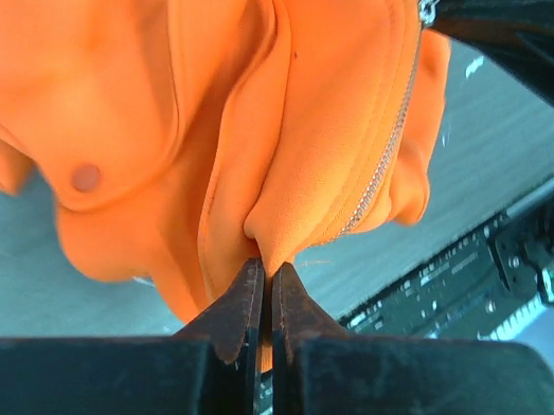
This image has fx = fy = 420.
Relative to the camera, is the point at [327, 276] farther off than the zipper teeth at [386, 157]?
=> Yep
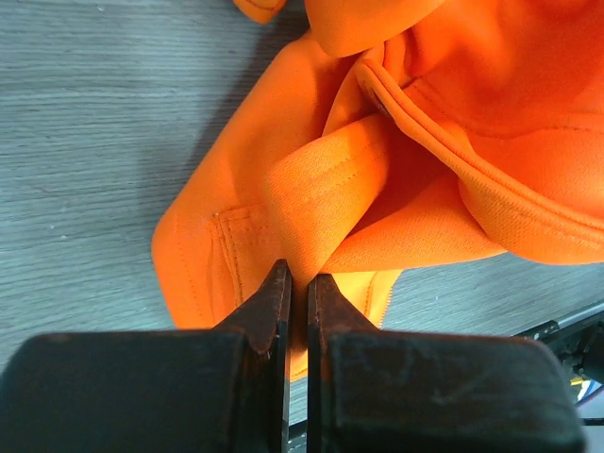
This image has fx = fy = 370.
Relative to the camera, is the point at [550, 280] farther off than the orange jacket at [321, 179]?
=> Yep
